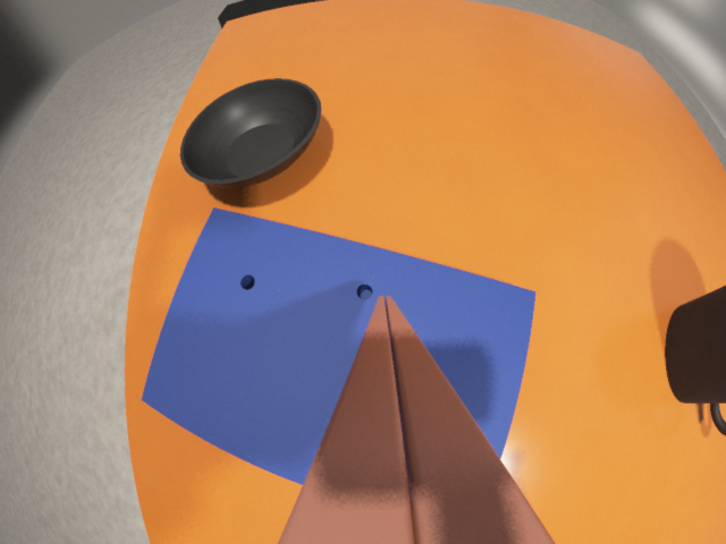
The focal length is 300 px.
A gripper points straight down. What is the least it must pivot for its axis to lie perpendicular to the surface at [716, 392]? 88 degrees
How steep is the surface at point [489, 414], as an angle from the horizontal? 0 degrees
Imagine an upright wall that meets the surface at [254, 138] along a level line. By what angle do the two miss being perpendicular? 0 degrees
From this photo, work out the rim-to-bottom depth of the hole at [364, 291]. 1.0 cm
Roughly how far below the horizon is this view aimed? 71 degrees
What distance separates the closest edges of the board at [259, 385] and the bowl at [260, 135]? 1.4 cm
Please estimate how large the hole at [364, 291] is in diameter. 0.8 cm
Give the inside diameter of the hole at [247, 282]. 0.9 cm
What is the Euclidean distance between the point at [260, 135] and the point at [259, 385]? 18.4 cm
